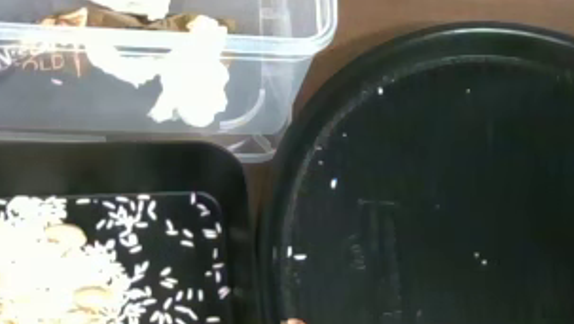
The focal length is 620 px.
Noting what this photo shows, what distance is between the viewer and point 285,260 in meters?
0.339

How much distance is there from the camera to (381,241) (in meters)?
0.356

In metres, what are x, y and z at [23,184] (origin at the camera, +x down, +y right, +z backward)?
(0.012, -0.140, -0.330)

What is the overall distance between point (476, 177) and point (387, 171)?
0.196 ft

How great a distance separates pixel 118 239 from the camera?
0.331 meters

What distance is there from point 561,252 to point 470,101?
11.7 centimetres

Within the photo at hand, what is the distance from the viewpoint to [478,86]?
42.6cm

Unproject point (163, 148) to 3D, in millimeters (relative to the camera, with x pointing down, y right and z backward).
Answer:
(-6, -64, -323)

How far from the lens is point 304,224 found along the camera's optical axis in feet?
1.157

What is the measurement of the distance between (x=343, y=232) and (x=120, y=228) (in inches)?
4.92

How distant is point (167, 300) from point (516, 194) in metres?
0.226

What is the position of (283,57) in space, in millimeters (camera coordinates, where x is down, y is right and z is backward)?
(-48, -1, -289)

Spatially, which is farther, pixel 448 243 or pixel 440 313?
pixel 448 243

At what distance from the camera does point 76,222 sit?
0.332 meters

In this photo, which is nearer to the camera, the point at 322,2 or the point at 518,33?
the point at 322,2

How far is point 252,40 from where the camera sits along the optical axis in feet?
0.919

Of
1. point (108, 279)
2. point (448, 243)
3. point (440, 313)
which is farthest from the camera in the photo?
point (448, 243)

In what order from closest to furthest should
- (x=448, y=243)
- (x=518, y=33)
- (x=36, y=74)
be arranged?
(x=36, y=74) → (x=448, y=243) → (x=518, y=33)

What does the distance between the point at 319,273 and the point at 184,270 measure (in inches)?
2.90

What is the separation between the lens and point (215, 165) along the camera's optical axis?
1.094 feet

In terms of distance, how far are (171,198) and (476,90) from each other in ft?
0.724

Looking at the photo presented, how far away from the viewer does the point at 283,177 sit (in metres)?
0.358

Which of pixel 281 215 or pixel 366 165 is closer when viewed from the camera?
pixel 281 215
